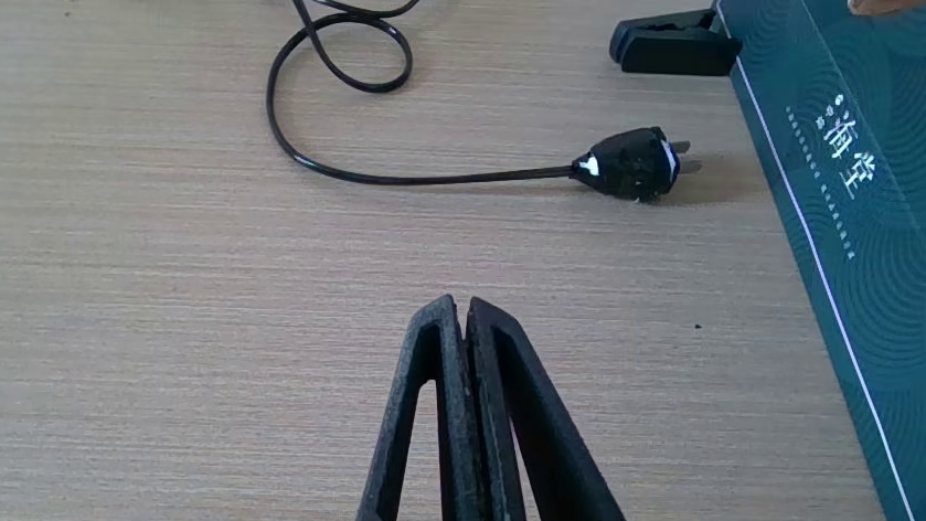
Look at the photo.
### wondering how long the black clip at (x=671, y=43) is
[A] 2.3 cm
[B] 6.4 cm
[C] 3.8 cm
B

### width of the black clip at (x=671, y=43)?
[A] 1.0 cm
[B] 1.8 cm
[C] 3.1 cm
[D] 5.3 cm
C

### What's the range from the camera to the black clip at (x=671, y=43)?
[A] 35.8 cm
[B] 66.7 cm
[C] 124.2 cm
A

